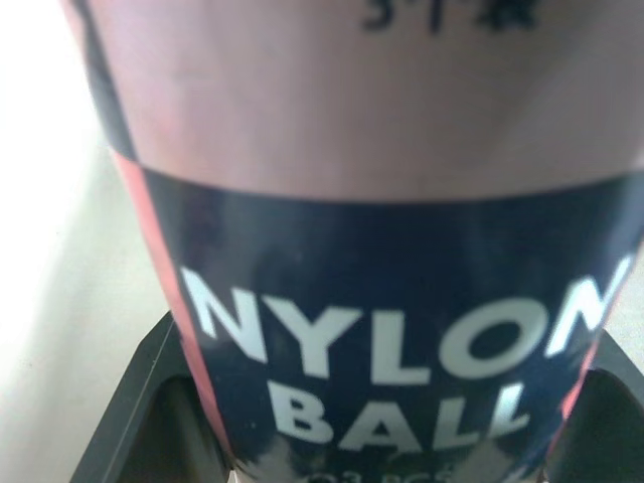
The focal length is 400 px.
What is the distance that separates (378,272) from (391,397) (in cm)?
2.0

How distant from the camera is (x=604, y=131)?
0.113 ft

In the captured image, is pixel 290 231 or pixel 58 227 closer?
pixel 290 231

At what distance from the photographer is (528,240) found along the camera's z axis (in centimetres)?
3.8

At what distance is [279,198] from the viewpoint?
0.038 m

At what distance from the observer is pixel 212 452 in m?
0.068

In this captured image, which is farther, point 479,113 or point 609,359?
point 609,359

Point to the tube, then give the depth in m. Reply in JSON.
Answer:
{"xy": [372, 252], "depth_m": 0.039}

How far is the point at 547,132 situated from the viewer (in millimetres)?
33

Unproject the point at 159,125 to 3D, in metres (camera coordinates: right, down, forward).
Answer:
(-0.016, -0.011, 0.039)

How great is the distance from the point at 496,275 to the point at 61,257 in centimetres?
15.6

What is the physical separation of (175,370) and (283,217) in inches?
1.46

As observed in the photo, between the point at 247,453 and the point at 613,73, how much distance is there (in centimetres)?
6.5

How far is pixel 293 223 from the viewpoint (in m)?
0.039

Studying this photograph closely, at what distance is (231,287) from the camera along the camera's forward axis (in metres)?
0.046

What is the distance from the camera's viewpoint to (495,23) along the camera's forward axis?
29 millimetres

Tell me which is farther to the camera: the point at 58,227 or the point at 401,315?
the point at 58,227

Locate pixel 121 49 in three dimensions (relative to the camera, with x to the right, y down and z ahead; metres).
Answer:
(-0.019, -0.018, 0.037)
